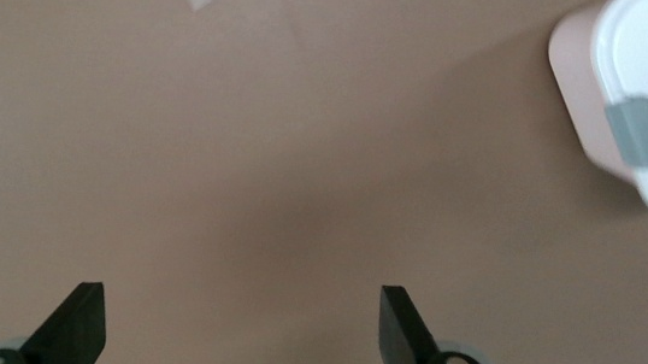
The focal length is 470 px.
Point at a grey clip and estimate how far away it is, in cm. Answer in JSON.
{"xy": [632, 117], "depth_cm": 41.5}
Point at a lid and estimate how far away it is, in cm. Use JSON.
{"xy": [624, 35], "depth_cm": 41.3}
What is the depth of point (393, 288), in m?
0.149
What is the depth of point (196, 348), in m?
0.623
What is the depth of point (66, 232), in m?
0.604
